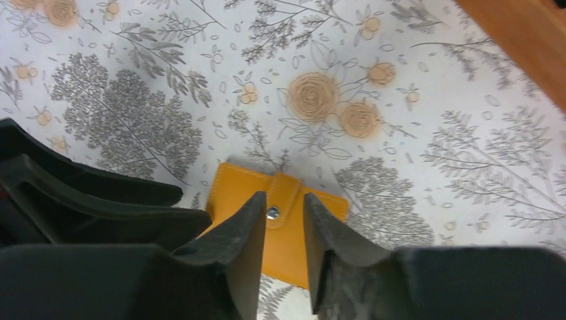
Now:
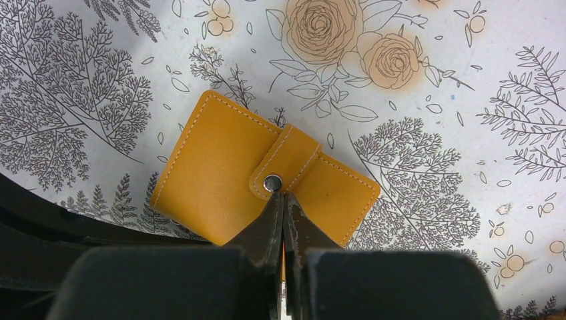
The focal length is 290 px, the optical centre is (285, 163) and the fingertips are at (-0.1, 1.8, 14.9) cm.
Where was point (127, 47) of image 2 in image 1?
[190, 110]
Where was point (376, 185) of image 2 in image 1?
[349, 202]
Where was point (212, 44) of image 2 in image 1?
[243, 108]
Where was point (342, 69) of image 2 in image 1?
[325, 124]
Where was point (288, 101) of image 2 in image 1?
[290, 145]
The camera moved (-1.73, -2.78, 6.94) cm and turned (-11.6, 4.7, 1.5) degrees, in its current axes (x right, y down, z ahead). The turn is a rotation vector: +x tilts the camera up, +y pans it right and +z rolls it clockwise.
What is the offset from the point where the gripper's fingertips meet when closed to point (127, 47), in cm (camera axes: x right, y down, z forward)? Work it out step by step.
Match in image 1: (190, 110)
Lens distortion: small
Corrected for the turn = (190, 110) rotated by (11.6, -4.7, -1.5) degrees = (154, 46)
Parallax in x = 154 - 127 = 27 px
Pixels from centre = 154 - 285 = -131 px
Depth = (focal length · move right - pixels from centre · move ahead) / parallax = (290 · (-1.73) - (-131) · 6.94) / 27 = (-501.7 - (-909.14)) / 27 = 407.44 / 27 = 15.1 cm
Right of the camera ≈ -8.3 cm
Down from the camera ≈ -6.2 cm
Offset = (right, down, depth) - fingertips = (-8.3, -6.2, 15.1) - (-0.1, 1.8, 14.9) = (-8.2, -8.0, 0.2) cm
Between the fingers? no
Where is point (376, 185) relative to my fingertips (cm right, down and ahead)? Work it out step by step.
Match in image 1: (349, 202)
Lens distortion: small
Corrected for the turn = (349, 202) rotated by (11.6, -4.7, -1.5) degrees = (324, 142)
Parallax in x = 324 - 376 = -52 px
Pixels from centre = 324 - 285 = 39 px
Depth = (focal length · move right - pixels from centre · move ahead) / parallax = (290 · (-1.73) - 39 · 6.94) / (-52) = (-501.7 - 270.66) / (-52) = -772.36 / (-52) = 14.9 cm
Right of the camera = (x - centre x) · depth / focal length = (376 - 285) · 14.9 / 290 = 4.7 cm
Down from the camera = (y - centre y) · depth / focal length = (185 - 163) · 14.9 / 290 = 1.1 cm
Offset = (right, down, depth) - fingertips = (4.7, 1.1, 14.9) - (-0.1, 1.8, 14.9) = (4.8, -0.7, 0.0) cm
Between the fingers? maybe
